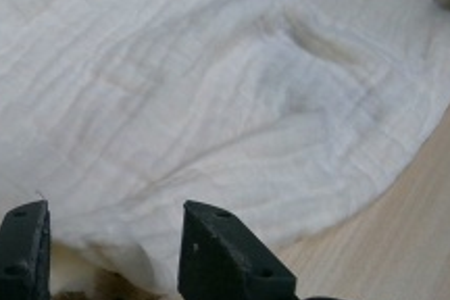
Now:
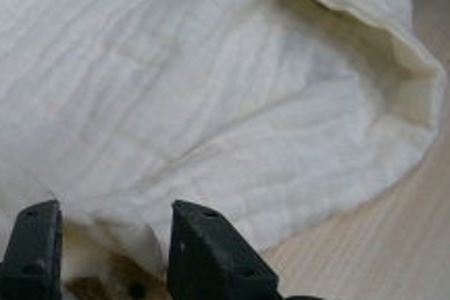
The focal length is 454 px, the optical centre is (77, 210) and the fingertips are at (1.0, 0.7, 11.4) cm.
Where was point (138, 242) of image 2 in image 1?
[126, 256]
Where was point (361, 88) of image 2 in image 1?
[331, 121]
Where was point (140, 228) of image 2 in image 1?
[128, 242]
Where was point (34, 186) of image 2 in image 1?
[24, 199]
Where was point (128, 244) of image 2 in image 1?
[116, 258]
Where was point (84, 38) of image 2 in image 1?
[75, 65]
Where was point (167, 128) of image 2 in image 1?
[150, 152]
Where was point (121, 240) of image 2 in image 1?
[109, 255]
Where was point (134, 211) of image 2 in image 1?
[123, 226]
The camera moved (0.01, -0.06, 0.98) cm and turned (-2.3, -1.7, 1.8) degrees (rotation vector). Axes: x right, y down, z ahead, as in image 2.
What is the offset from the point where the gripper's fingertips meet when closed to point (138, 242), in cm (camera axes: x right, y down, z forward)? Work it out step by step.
Match in image 1: (126, 256)
Lens distortion: small
Without the rotation = (126, 256) rotated by (2.3, 1.7, -1.8) degrees = (141, 236)
Parallax in y = 236 - 242 = -6 px, too small to triangulate
Estimated depth ~ 11.4 cm
Right of the camera = (x - centre x) * depth / focal length = (138 - 77) * 11.4 / 454 = 1.5 cm
Down from the camera = (y - centre y) * depth / focal length = (242 - 210) * 11.4 / 454 = 0.8 cm
From the fingertips = (right, down, depth) - fingertips = (1.5, 0.8, 11.4) - (1.0, 0.7, 11.4) = (0.5, 0.1, 0.0) cm
Would closing now pinch that exact spot? yes
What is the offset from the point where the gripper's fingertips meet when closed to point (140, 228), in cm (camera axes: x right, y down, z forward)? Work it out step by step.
Match in image 1: (128, 242)
Lens distortion: small
Without the rotation = (128, 242) rotated by (2.3, 1.7, -1.8) degrees = (142, 222)
Parallax in y = 222 - 228 = -6 px, too small to triangulate
Estimated depth ~ 11.4 cm
Right of the camera = (x - centre x) * depth / focal length = (140 - 77) * 11.4 / 454 = 1.6 cm
Down from the camera = (y - centre y) * depth / focal length = (228 - 210) * 11.4 / 454 = 0.5 cm
From the fingertips = (right, down, depth) - fingertips = (1.6, 0.5, 11.4) - (1.0, 0.7, 11.4) = (0.6, -0.2, 0.0) cm
Would closing now pinch that exact spot? yes
